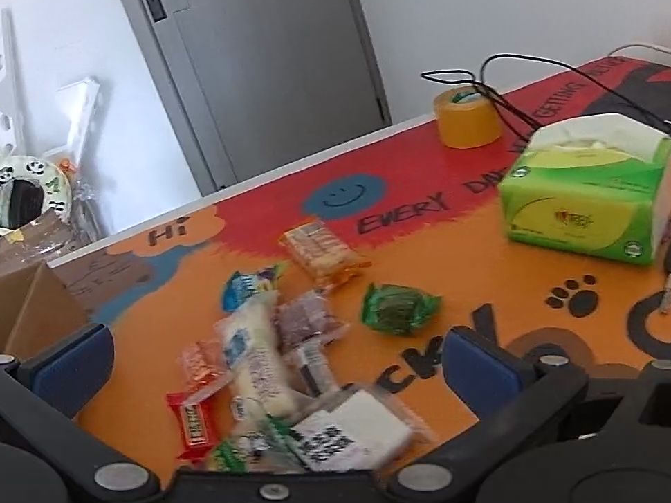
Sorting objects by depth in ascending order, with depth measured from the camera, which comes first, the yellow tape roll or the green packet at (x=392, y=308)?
the green packet
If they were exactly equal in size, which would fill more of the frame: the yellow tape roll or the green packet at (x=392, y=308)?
the green packet
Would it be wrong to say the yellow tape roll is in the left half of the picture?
yes
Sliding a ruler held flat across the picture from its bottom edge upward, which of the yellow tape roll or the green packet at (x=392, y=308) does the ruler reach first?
the green packet
